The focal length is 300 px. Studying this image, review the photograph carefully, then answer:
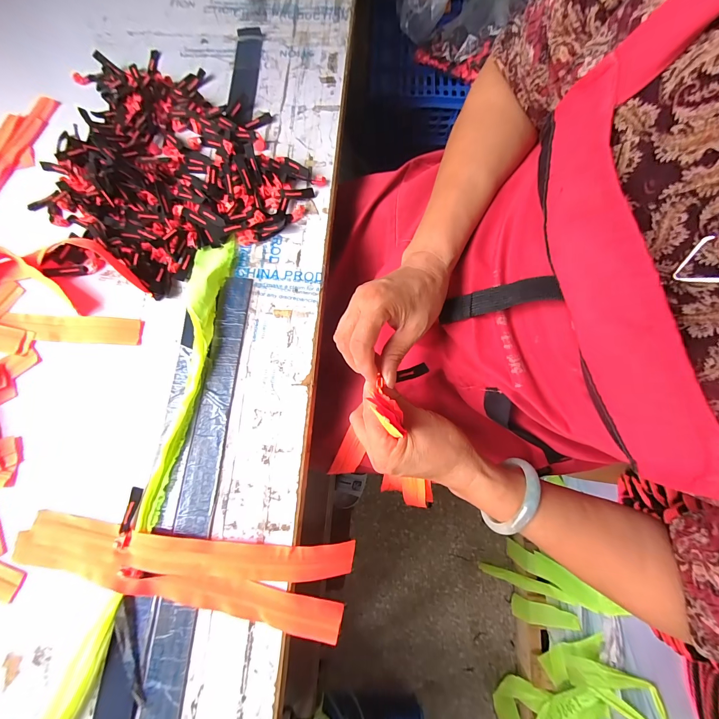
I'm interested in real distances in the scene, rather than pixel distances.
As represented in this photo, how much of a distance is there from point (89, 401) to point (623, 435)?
1.718 feet

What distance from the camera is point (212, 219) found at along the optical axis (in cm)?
38.2

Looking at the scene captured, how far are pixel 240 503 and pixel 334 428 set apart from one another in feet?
0.439

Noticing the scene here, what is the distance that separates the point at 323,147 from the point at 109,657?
2.067 ft

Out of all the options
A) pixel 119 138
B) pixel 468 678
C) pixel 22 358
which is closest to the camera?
pixel 22 358

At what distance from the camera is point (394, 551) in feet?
3.192

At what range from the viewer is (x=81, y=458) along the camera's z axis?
342 mm

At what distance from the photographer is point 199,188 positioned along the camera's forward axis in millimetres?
394

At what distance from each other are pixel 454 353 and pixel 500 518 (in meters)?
0.157

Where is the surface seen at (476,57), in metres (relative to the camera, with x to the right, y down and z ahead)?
(0.239, -0.617, 0.619)

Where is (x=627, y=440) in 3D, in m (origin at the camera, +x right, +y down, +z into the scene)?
(0.180, 0.054, 0.203)

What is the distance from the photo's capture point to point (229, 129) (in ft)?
1.346

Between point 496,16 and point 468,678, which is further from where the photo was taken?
point 468,678

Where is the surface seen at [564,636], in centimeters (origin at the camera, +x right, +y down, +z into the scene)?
(55.1, 74.4, 81.3)

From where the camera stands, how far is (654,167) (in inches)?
6.20

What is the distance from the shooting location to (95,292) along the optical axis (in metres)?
0.383

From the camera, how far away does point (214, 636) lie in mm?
297

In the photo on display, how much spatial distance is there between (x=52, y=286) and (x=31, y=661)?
1.314 ft

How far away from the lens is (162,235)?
389 mm

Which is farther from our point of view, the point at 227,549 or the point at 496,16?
the point at 496,16

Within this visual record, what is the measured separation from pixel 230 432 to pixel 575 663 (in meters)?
0.958

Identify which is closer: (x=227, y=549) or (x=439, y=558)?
(x=227, y=549)

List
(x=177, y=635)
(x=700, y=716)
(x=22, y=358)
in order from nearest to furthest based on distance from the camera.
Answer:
(x=177, y=635) → (x=22, y=358) → (x=700, y=716)
